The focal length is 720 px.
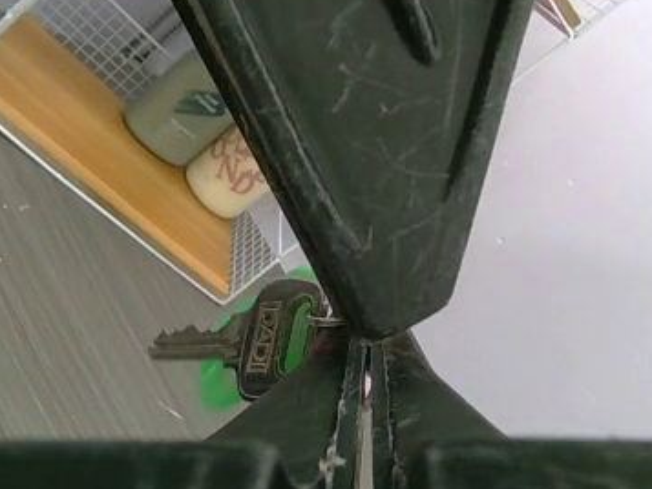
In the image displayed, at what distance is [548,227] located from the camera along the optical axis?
2.506ft

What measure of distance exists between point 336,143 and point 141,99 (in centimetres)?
68.1

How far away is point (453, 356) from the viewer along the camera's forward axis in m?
0.802

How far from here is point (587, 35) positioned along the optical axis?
75.4 cm

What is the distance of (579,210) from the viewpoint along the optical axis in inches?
29.61

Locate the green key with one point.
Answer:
(260, 336)

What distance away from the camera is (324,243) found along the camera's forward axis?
0.092m

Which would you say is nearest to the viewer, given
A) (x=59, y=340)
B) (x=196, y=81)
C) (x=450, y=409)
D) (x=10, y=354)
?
(x=450, y=409)

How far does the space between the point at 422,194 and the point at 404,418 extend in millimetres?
29

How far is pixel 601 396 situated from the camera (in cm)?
74.0

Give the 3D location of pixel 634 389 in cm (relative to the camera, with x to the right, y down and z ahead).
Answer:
(32.4, 15.2, 72.7)

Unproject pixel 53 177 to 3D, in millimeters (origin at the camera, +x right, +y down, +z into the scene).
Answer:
(-222, -55, 601)

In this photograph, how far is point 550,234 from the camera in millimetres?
763

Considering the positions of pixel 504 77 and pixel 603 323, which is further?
pixel 603 323

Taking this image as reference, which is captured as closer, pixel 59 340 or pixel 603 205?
pixel 59 340

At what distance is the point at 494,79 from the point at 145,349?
504mm

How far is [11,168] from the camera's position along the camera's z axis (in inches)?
22.29

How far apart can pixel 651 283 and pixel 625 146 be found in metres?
0.147
